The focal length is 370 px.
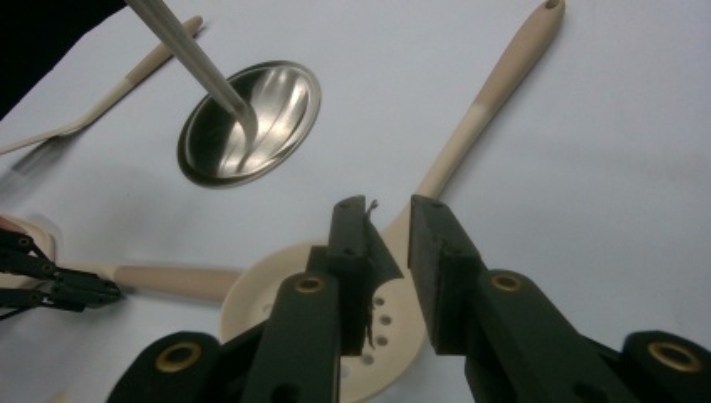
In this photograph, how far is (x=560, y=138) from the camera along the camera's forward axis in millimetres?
232

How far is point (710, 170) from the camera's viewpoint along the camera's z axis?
0.20m

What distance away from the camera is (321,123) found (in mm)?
309

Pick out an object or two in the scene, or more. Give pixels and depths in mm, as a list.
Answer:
- skimmer [493, 93]: 248 mm

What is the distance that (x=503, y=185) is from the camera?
0.748 feet

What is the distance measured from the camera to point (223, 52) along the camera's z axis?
415 millimetres

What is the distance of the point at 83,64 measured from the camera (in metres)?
0.52

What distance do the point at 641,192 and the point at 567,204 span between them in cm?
3.7

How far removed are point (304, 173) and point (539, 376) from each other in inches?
9.90

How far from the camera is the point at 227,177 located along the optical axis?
30.9cm

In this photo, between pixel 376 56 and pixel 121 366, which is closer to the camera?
pixel 121 366

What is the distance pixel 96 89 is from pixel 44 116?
79mm

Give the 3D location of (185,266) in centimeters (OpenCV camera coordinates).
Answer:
(-13.0, 4.9, 27.8)

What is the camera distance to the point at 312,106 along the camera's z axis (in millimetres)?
317

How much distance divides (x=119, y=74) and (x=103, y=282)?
321 millimetres

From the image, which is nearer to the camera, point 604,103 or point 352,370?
point 352,370

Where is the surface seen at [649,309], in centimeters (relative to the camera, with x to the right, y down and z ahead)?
(14.0, 5.1, 17.2)

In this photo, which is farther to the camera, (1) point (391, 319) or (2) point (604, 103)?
(2) point (604, 103)
